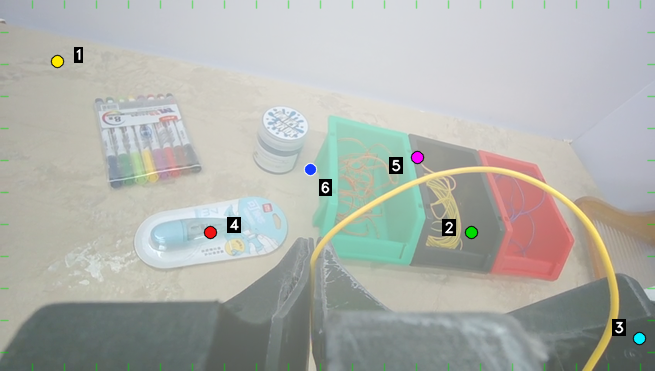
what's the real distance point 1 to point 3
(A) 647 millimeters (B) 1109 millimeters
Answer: (A) 647 millimeters
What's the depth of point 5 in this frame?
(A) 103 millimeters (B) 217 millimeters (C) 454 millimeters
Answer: (C) 454 millimeters
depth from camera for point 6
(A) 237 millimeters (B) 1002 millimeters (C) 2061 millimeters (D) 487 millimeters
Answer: (D) 487 millimeters
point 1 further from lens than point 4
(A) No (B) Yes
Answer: (B) Yes
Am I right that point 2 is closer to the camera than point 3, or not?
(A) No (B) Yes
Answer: (A) No
